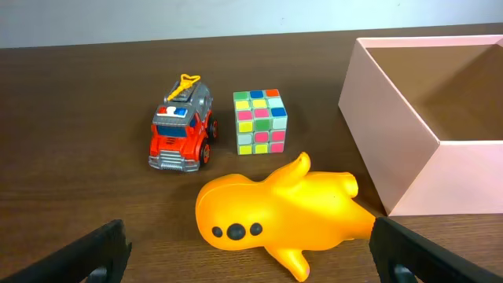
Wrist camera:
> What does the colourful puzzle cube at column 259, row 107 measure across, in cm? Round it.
Just about 6 centimetres.
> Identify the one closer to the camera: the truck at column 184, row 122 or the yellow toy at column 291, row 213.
The yellow toy is nearer.
